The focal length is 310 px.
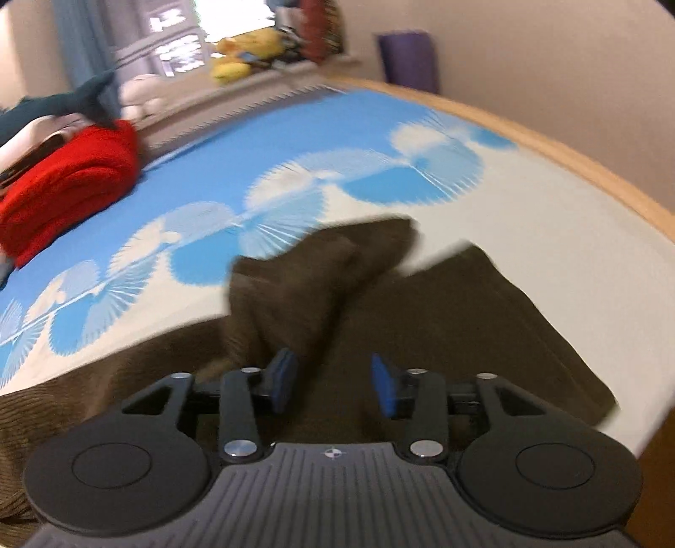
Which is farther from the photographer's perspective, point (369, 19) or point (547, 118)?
point (369, 19)

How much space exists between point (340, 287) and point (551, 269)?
9.27 inches

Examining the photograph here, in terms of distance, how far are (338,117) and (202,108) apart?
72.4cm

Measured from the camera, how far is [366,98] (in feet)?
2.820

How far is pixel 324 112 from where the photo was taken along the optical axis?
33.44 inches

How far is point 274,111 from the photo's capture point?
1008 mm

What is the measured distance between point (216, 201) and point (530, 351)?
22.00 inches

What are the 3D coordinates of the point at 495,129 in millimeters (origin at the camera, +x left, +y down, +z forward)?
(-316, -305, 510)

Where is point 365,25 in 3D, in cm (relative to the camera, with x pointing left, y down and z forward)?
(-13.3, -114.1, 104.0)

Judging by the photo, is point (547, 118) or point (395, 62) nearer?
point (547, 118)

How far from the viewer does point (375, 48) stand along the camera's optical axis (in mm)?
1118

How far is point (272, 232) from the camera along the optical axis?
0.441m

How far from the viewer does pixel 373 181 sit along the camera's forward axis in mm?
491

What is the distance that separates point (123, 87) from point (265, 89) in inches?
27.20

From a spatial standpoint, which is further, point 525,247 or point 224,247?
point 224,247

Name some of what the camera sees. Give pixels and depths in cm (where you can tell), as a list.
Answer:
- pants (443, 316): 26.4 cm
- folded red blanket (63, 185)

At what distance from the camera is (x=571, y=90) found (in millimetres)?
560

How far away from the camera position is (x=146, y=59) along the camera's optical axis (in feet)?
4.609
